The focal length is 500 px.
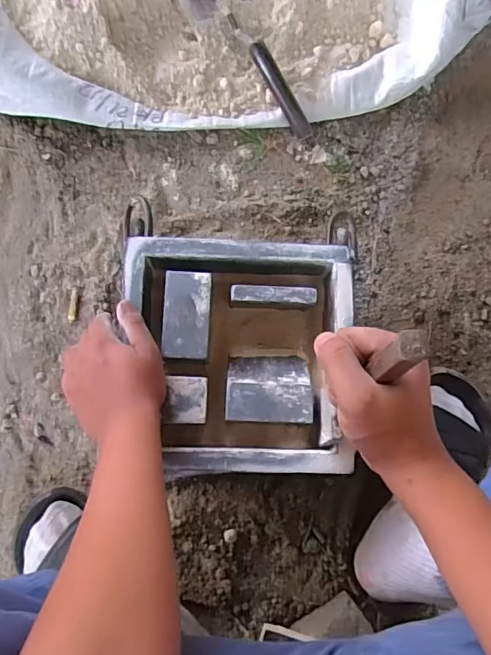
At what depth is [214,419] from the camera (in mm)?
559

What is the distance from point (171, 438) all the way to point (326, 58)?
0.553 meters

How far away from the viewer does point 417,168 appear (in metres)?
0.715

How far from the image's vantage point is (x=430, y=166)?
2.361 feet

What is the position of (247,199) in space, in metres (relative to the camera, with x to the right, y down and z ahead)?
(0.003, -0.174, 0.681)

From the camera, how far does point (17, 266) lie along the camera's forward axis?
2.130 feet

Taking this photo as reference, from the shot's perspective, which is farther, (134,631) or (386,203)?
(386,203)

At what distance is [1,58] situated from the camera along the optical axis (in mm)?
606

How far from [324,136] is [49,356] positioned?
0.480 meters

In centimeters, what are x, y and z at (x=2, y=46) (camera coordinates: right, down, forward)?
(-29.6, -34.1, 61.0)

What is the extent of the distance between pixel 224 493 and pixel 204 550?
7.0 centimetres

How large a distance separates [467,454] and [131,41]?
0.688 m

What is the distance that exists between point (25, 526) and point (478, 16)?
0.915 m

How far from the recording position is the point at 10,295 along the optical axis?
2.120ft

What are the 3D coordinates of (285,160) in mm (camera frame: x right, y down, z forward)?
(55, -232, 697)

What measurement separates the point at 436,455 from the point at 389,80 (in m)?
0.568

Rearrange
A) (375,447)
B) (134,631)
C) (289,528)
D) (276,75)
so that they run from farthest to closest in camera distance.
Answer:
(276,75)
(289,528)
(375,447)
(134,631)

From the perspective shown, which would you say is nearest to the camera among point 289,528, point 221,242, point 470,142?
point 221,242

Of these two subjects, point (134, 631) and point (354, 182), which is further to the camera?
point (354, 182)

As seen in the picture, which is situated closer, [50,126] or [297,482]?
[297,482]

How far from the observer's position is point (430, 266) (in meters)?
0.694

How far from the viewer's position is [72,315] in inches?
25.53

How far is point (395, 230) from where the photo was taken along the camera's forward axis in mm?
701
